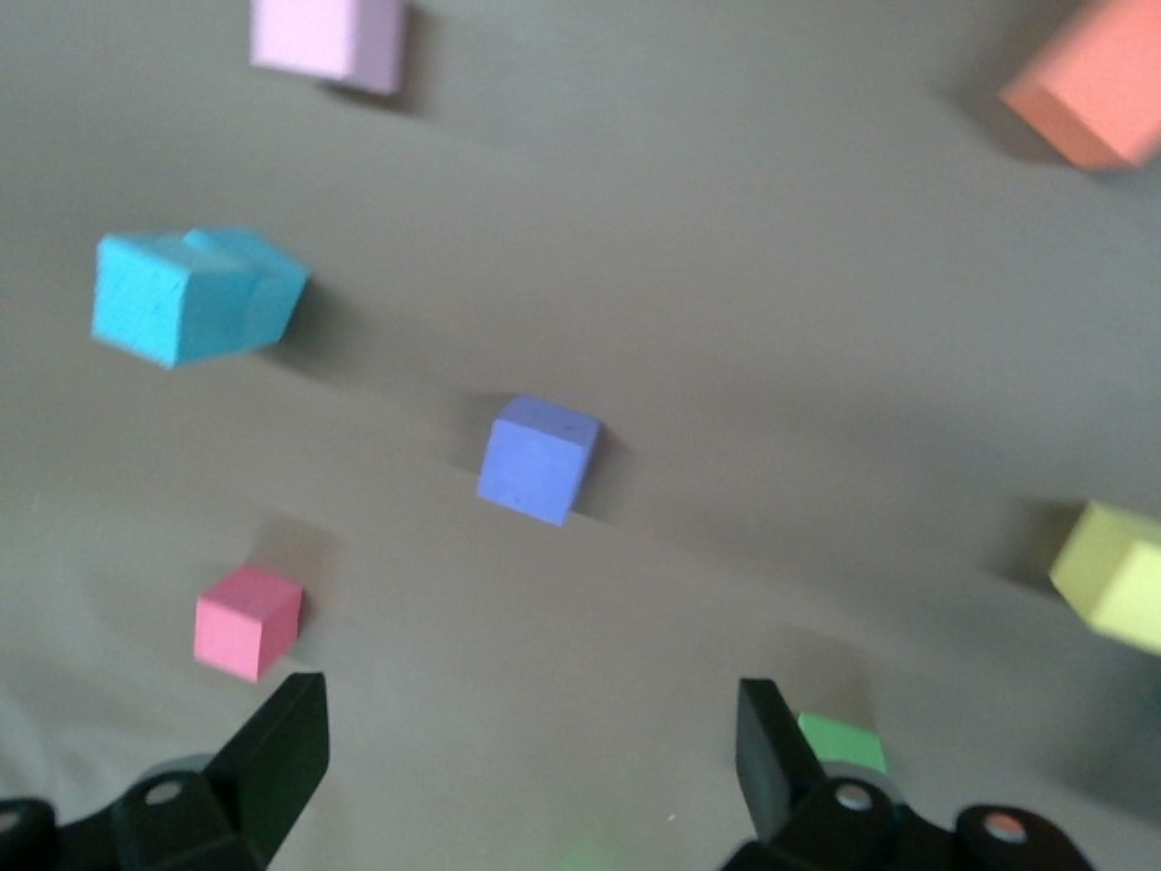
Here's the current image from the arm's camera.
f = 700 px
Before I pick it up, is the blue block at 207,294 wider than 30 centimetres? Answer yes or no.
no
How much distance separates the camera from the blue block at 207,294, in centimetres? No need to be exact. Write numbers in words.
forty-three centimetres
